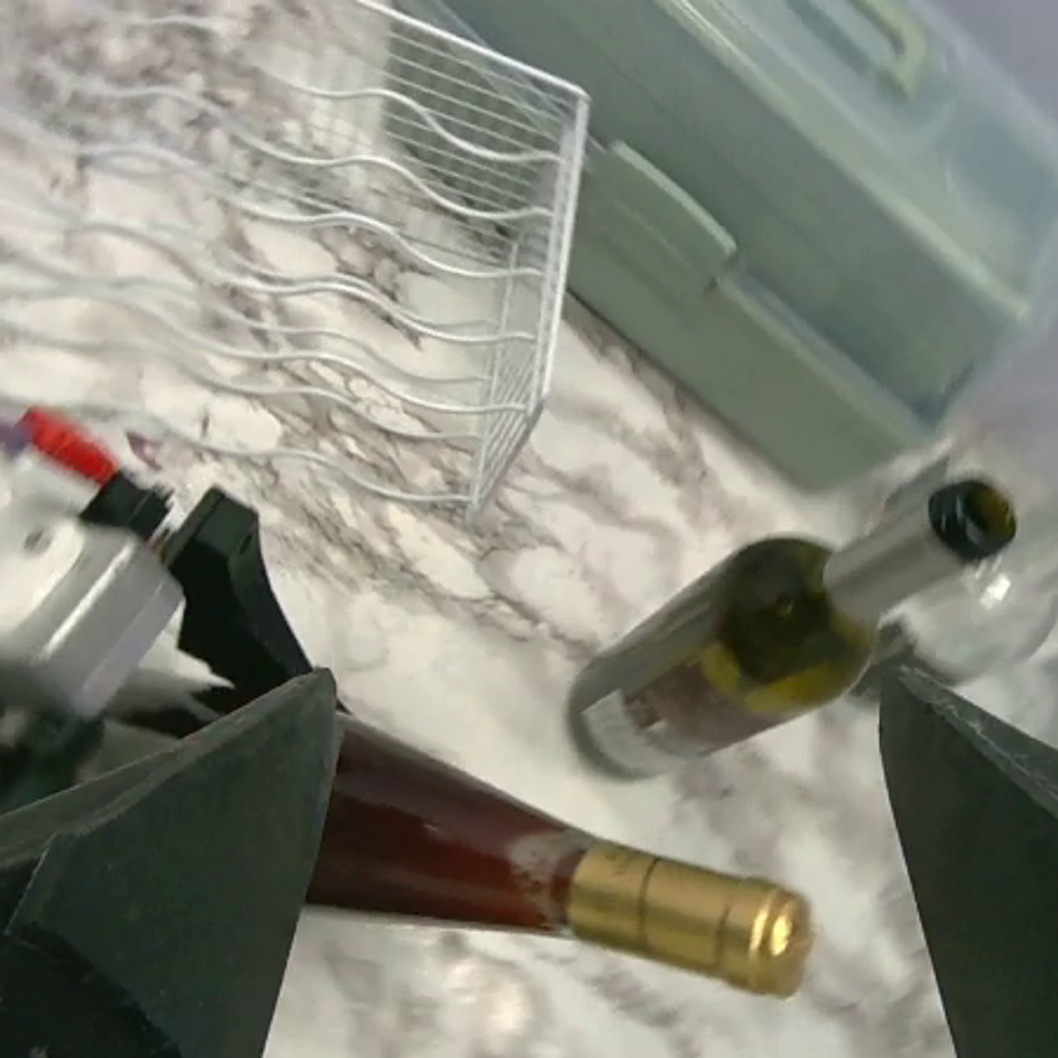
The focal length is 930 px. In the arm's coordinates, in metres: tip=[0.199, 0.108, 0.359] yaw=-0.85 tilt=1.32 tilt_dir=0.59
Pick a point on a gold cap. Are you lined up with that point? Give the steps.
Gold cap: at (737, 929)
Going straight down, the gripper lands at: (409, 830)
Gap right in the picture ≈ 0.074 m
Gap up in the picture ≈ -0.031 m
Picture right, in the arm's axes = (cos(yaw), sin(yaw)) = (cos(-0.85), sin(-0.85)) = (0.660, -0.751)
Picture up, in the arm's axes = (-sin(yaw), cos(yaw)) = (0.751, 0.660)
Move = gap right × picture right + gap up × picture up = 0.074 × (0.660, -0.751) + (-0.031) × (0.751, 0.660) = (0.026, -0.076) m
New position = tip + move = (0.199, 0.108) + (0.026, -0.076) = (0.225, 0.032) m
Length of the move = √(0.026² + (-0.076)²) = 0.080 m
Lined up (within 0.02 m)? 0.080 ≥ 0.02, so no
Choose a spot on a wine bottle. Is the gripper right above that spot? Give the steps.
Wine bottle: at (762, 640)
Going straight down, the gripper lands at: (409, 830)
Gap right in the picture ≈ 0.130 m
Gap up in the picture ≈ 0.079 m
Picture right, in the arm's axes = (cos(yaw), sin(yaw)) = (cos(-0.85), sin(-0.85)) = (0.660, -0.751)
Picture up, in the arm's axes = (-sin(yaw), cos(yaw)) = (0.751, 0.660)
Move = gap right × picture right + gap up × picture up = 0.130 × (0.660, -0.751) + 0.079 × (0.751, 0.660) = (0.145, -0.045) m
New position = tip + move = (0.199, 0.108) + (0.145, -0.045) = (0.344, 0.063) m
Length of the move = √(0.145² + (-0.045)²) = 0.152 m
Lined up (within 0.02 m)? 0.152 ≥ 0.02, so no
